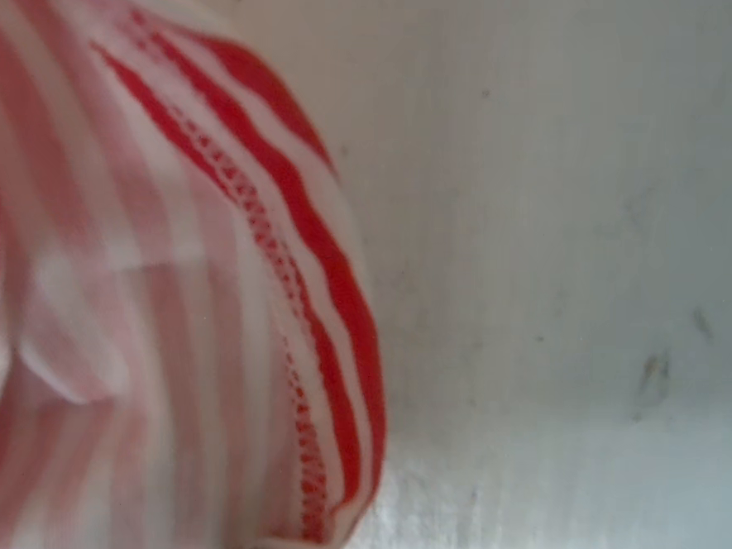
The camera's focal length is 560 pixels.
Operator: Estimate the distance from the camera to the point at (496,446). I need it in mm.
Robot: 92 mm
Operator: Give me the depth of the point at (423,473). I need it in mm.
Robot: 91 mm
Operator: What depth would a depth sensor at the camera report for the point at (378,93) (mm)?
Robot: 74 mm
